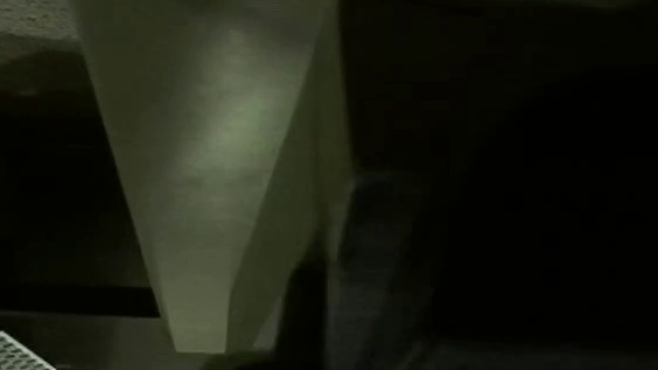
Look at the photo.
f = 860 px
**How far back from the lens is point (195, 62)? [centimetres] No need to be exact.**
Roughly 15 centimetres.

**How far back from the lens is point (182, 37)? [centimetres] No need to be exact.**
Roughly 14 centimetres.

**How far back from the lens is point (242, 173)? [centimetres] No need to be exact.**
Roughly 19 centimetres.

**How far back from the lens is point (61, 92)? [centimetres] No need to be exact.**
Roughly 154 centimetres.

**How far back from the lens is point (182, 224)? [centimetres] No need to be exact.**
Roughly 22 centimetres.

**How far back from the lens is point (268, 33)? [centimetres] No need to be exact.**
Roughly 14 centimetres.

